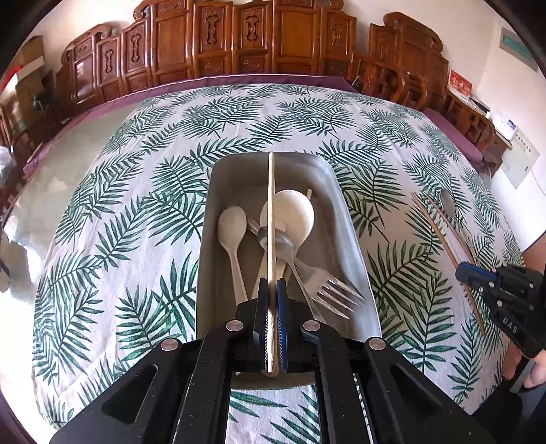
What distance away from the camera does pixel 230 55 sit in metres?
0.819

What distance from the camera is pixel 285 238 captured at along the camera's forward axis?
0.189m

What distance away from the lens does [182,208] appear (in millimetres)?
231

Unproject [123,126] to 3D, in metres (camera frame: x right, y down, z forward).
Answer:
(-0.362, -0.257, 0.363)

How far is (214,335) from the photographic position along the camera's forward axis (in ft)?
0.225

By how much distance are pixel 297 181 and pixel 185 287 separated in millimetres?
168

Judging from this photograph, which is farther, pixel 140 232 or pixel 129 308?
pixel 140 232

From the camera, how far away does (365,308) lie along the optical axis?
5.41 inches

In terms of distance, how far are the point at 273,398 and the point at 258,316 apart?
0.111m

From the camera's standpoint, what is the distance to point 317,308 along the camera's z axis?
0.175 metres

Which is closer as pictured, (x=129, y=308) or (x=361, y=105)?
(x=129, y=308)

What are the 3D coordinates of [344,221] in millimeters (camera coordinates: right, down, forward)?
(63, -9, 175)

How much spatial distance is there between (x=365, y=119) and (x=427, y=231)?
0.305 meters

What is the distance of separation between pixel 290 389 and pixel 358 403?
0.129 metres

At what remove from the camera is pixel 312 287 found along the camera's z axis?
17.2 centimetres

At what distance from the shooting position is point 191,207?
23.2cm

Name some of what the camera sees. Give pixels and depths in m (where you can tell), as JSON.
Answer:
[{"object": "smaller white spoon", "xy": [232, 229], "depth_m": 0.191}, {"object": "grey bin", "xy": [344, 219], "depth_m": 0.174}, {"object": "metal fork", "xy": [327, 290], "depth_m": 0.169}, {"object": "big white spoon", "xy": [295, 215], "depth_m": 0.202}, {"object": "pale chopstick", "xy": [271, 205]}]

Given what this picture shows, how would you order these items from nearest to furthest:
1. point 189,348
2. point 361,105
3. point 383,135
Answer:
1. point 189,348
2. point 383,135
3. point 361,105
